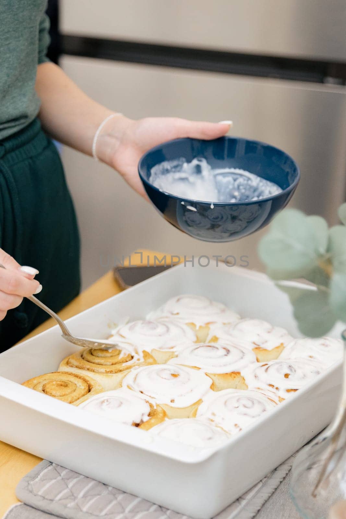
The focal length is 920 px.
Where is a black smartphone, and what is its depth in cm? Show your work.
Pixel: (136, 274)
Edge pixels: (114, 277), (170, 268)
Apparent size = √((170 - 114)² + (277 - 268)²) = 57 px
True size ≈ 6.2 cm
Depth = focal length · true size / apparent size = 920 · 6.2 / 57 = 100.1 cm
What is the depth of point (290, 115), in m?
1.323
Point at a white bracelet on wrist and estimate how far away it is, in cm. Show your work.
Pixel: (98, 132)
Edge pixels: (92, 155), (116, 111)
Apparent size = √((116 - 92)² + (155 - 111)²) = 50 px
True size ≈ 5.5 cm
Depth = focal length · true size / apparent size = 920 · 5.5 / 50 = 101.2 cm
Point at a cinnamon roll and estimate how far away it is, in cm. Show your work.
Pixel: (106, 363)
Edge pixels: (58, 367), (154, 359)
Apparent size = √((154 - 58)² + (367 - 359)²) = 96 px
True size ≈ 8.7 cm
Depth = focal length · true size / apparent size = 920 · 8.7 / 96 = 83.4 cm
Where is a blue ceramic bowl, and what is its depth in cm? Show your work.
Pixel: (222, 213)
Edge pixels: (146, 190), (298, 180)
Apparent size = √((298 - 146)² + (190 - 180)²) = 152 px
True size ≈ 14.3 cm
Depth = focal length · true size / apparent size = 920 · 14.3 / 152 = 86.6 cm
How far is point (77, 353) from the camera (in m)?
0.849
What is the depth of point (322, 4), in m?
1.245
